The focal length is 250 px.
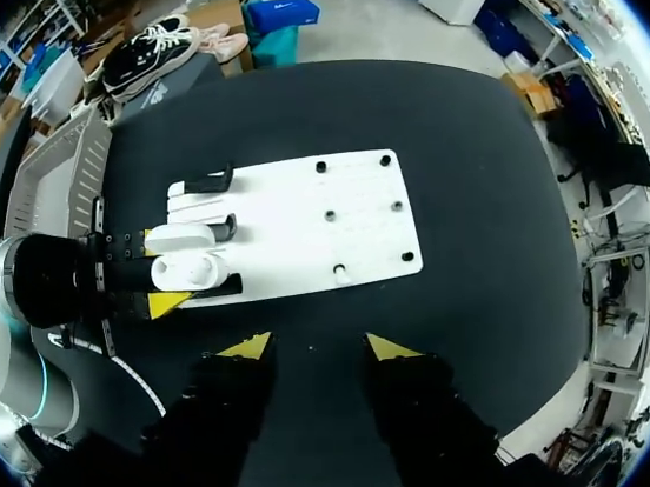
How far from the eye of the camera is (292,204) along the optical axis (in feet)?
0.92

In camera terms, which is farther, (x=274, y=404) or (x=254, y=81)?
(x=254, y=81)

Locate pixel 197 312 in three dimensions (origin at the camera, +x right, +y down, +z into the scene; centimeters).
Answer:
(-15.1, 8.2, 25.9)

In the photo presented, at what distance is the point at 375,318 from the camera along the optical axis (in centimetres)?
27.1

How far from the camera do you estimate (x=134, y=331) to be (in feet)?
0.81

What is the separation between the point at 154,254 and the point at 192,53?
65.3cm

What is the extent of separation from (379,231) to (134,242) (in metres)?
0.24

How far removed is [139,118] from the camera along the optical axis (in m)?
0.30

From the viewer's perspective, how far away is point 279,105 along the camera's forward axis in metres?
0.31

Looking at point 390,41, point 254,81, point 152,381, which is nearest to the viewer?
point 152,381

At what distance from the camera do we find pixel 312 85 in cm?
31.9

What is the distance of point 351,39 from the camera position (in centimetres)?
129.5

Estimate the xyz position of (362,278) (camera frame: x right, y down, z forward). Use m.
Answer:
(0.041, 0.038, 0.270)

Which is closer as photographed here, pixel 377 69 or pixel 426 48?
pixel 377 69

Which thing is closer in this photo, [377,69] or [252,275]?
[252,275]

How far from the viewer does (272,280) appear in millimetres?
264

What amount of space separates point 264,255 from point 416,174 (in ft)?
0.71

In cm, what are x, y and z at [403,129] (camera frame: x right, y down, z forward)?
(11.2, -16.1, 31.4)

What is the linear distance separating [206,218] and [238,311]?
116mm

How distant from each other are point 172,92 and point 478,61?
7.433 ft

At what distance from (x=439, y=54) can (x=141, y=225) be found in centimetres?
211.7

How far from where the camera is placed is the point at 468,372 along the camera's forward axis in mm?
266

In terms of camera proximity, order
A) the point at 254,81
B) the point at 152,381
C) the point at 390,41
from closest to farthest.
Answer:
the point at 152,381 → the point at 254,81 → the point at 390,41
